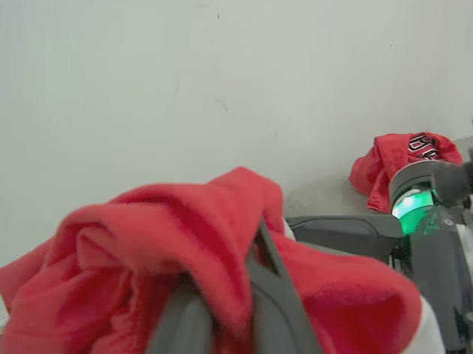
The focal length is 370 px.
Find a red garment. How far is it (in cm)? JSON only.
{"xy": [400, 149], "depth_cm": 52.6}
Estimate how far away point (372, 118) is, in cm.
106.1
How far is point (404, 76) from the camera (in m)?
1.058
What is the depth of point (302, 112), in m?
0.890
